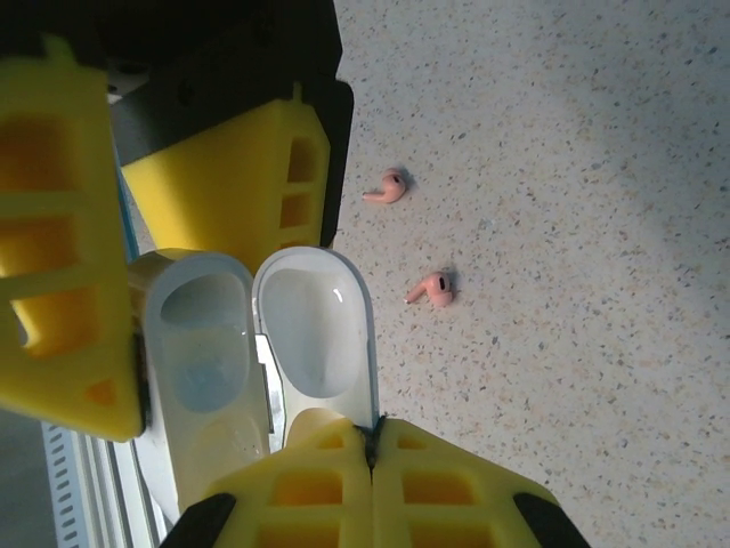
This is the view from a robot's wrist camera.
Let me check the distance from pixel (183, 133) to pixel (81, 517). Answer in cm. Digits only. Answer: 43.3
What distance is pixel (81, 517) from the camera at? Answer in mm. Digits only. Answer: 386
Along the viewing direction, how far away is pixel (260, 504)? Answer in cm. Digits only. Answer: 6.0
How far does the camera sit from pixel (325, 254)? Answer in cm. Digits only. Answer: 8.0
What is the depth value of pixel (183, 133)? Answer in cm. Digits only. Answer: 9.3
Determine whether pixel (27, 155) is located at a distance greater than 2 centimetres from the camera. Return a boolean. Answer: true
